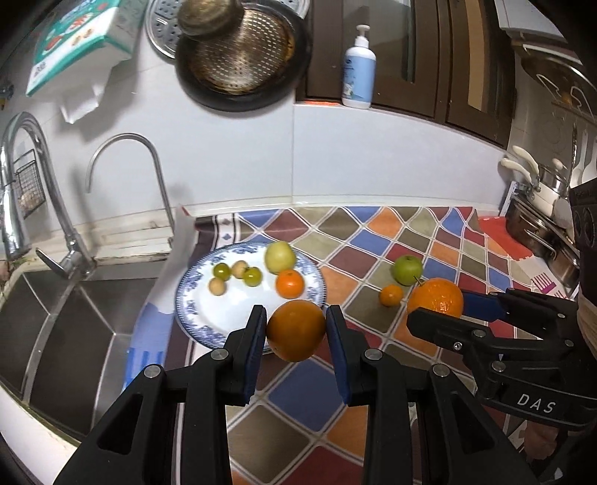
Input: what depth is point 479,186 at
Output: ~19.5 inches.
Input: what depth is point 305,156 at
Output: ~16.1 inches.
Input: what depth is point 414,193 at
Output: ~19.2 inches.
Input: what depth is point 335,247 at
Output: ~16.6 inches.
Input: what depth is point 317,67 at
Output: ~13.9 inches.
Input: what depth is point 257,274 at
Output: ~13.0 inches.
